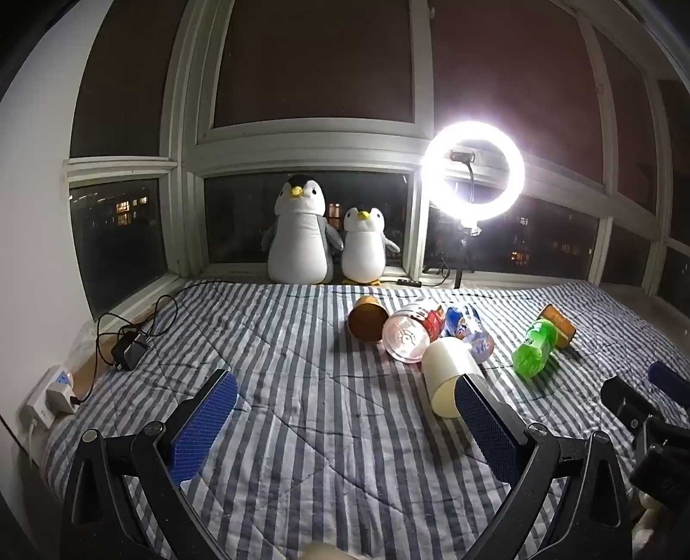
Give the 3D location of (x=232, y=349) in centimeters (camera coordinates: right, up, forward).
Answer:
(-19.2, -9.4, 41.3)

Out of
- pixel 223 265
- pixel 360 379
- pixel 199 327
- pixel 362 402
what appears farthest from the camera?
pixel 223 265

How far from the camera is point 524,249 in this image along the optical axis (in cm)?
79.7

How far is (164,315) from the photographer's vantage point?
1.620 ft

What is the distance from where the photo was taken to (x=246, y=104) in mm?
590

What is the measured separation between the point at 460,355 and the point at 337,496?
223 mm

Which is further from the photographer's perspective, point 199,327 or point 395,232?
point 395,232

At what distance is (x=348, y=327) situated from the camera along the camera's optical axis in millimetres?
499

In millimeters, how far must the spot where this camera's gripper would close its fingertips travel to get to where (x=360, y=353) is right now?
307

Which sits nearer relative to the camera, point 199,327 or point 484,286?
point 199,327

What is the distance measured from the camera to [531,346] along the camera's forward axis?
0.341 metres

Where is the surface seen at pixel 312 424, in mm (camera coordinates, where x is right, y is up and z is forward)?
(-40, -155, 286)

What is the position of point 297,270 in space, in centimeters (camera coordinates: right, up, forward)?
(-12.3, 5.9, 66.4)

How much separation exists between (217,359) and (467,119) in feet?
2.905

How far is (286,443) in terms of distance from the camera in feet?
0.844

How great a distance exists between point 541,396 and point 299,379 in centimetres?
37.4

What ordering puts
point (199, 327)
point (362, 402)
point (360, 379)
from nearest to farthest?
1. point (362, 402)
2. point (360, 379)
3. point (199, 327)

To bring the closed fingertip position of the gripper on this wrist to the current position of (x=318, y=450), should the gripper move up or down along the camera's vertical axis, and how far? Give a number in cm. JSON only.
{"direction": "down", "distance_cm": 13.6}

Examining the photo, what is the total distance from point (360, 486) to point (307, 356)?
0.777ft

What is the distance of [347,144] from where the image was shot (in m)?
0.627

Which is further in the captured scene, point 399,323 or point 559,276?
point 559,276

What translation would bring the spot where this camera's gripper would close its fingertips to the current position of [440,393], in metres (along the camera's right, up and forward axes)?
(0.110, -0.082, 0.151)

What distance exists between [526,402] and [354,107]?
2.561 feet

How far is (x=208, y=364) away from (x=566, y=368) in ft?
2.077

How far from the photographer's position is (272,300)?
59.6 centimetres

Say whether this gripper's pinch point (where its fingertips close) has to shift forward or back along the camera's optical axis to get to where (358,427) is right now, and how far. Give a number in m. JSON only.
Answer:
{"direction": "forward", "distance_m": 0.155}

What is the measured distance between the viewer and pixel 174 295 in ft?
1.941
